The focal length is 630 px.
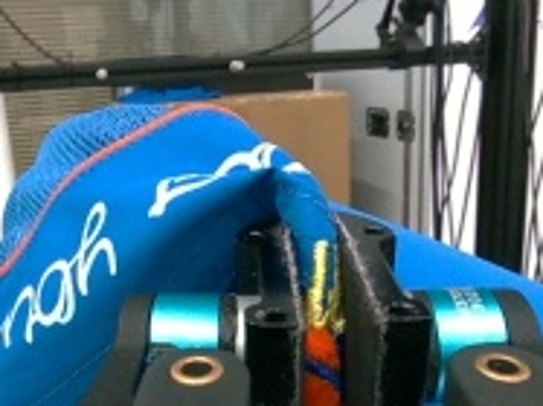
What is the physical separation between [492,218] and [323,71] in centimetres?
54.3

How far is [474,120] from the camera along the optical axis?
5.301 feet

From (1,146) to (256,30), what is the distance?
1144 mm

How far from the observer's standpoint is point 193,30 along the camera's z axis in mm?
2494

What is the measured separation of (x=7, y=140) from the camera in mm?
1989

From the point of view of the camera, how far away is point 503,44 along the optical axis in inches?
54.44

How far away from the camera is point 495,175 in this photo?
1457 mm

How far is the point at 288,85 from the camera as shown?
87.11 inches

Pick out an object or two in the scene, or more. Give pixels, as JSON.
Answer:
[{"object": "cap", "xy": [108, 291]}]

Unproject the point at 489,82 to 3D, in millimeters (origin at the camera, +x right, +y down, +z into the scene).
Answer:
(473, -261, 1417)

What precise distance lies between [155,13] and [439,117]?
143.0cm

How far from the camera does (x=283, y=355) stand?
0.084 metres

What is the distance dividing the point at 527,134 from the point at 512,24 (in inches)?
9.39

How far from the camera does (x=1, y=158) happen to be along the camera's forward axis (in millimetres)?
1960

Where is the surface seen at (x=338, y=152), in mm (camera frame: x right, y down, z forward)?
(214, -162, 2083)
